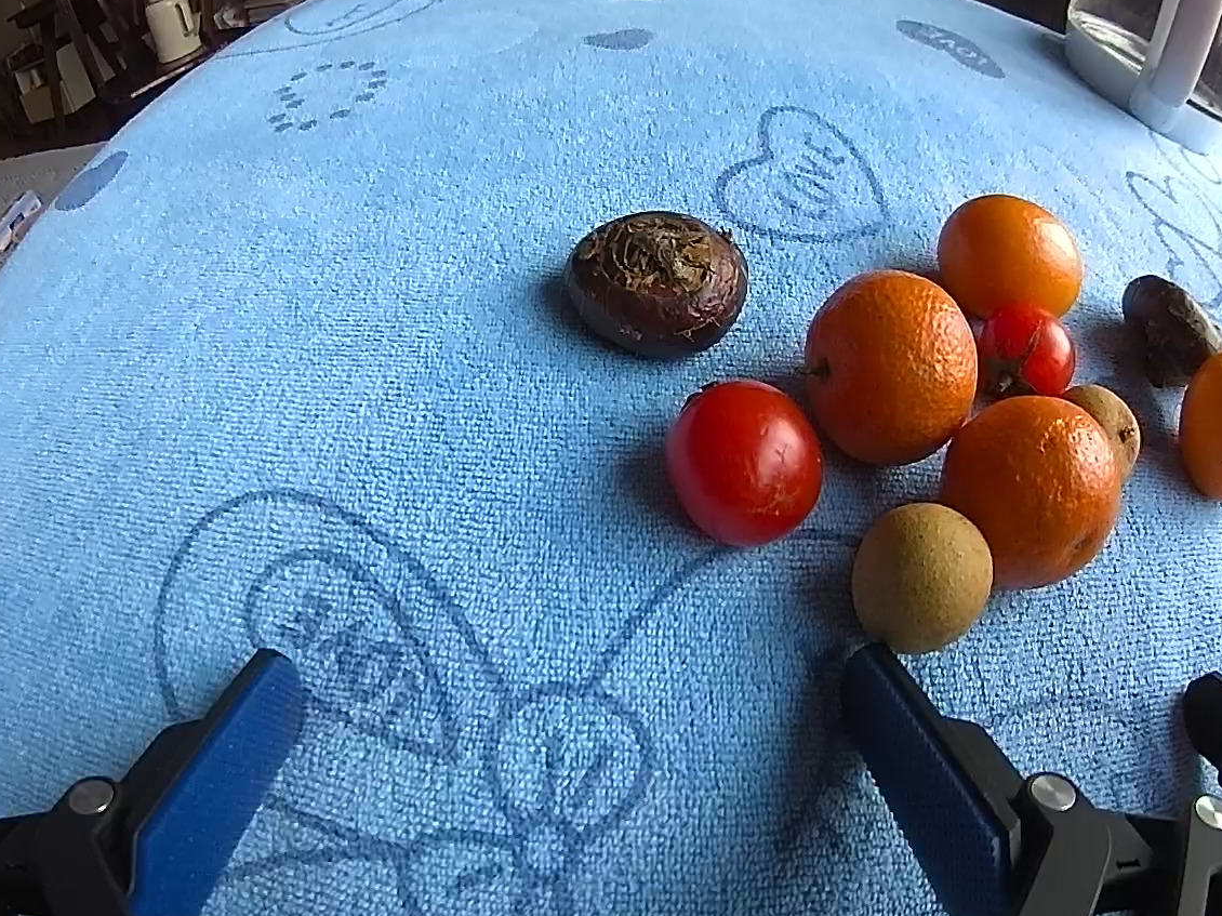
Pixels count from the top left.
[request] Sorting the dark round fruit near (660, 284) and the red tomato near (743, 450) by pixel row counted from the top, smallest first, which ends up first in the list: the dark round fruit near (660, 284) or the red tomato near (743, 450)?
[reply] the dark round fruit
[request] Would a gripper entering from the right border of the photo reach the small orange near (888, 343) sooner than one entering from the left border?
[reply] yes
[request] Claim one: the small orange near (888, 343) sits left of the dark round fruit near (660, 284). Claim two: the small orange near (888, 343) sits right of the dark round fruit near (660, 284). Which claim is true, the first claim or the second claim?
[reply] the second claim
[request] If a scanner read this picture from top to bottom, which of the red tomato near (743, 450) or the dark round fruit near (660, 284) would get scanned last?
[reply] the red tomato
